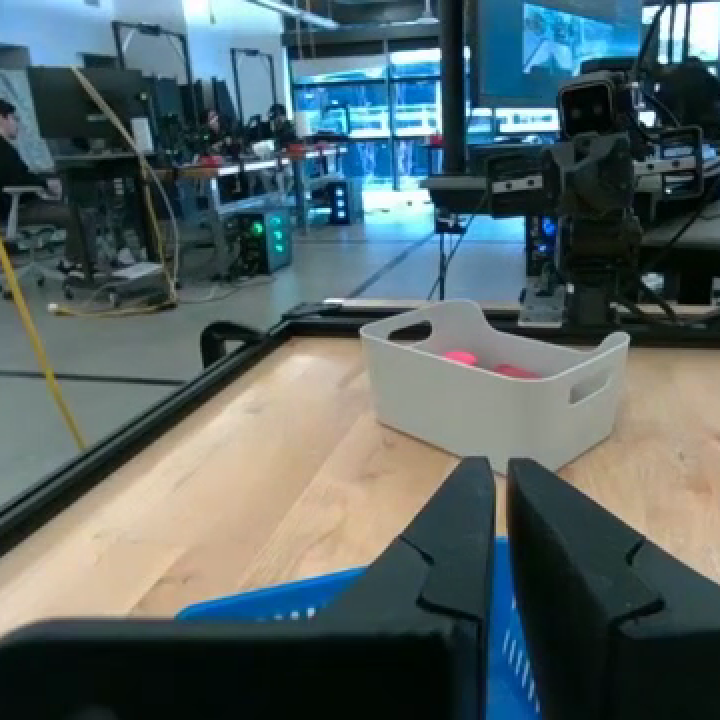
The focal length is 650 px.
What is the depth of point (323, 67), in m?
4.785
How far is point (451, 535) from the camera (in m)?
0.076
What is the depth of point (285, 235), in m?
4.650
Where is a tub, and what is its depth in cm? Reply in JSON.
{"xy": [495, 381], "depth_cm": 44.5}
